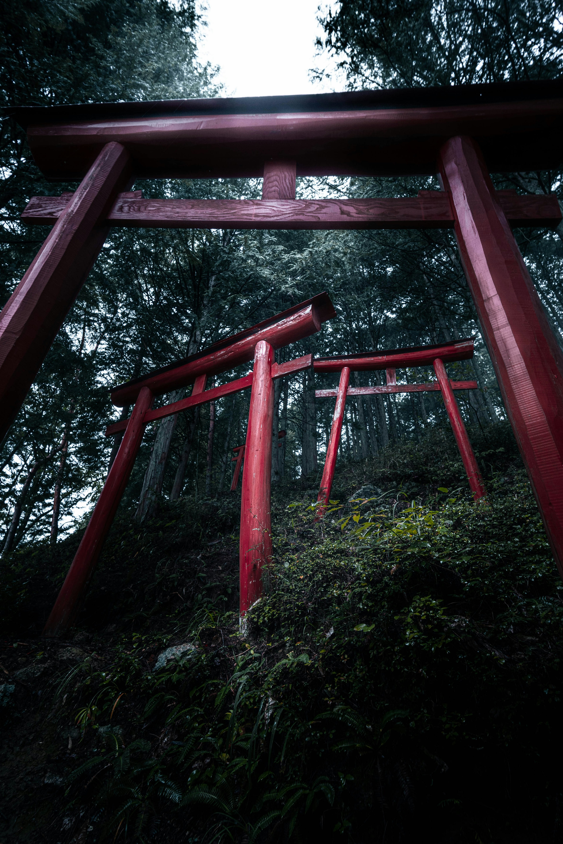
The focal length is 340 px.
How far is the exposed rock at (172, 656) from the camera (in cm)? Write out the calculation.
Opposite edges: (153, 668), (195, 647)
Real span ≈ 40.9 cm
Span in the image = √((195 - 153)² + (668 - 647)²) = 47 px
Distance = focal length · real span / span in the image = 340 · 40.9 / 47 = 295.9 cm
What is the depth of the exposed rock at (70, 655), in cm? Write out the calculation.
Opposite edges: (57, 653), (87, 654)
Real span ≈ 30.0 cm
Span in the image = √((87 - 57)² + (654 - 653)²) = 30 px
Distance = focal length · real span / span in the image = 340 · 30.0 / 30 = 340.0 cm
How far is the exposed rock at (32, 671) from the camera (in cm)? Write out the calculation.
Opposite edges: (13, 677), (47, 664)
Real span ≈ 33.5 cm
Span in the image = √((47 - 13)² + (677 - 664)²) = 36 px
Distance = focal length · real span / span in the image = 340 · 33.5 / 36 = 316.4 cm
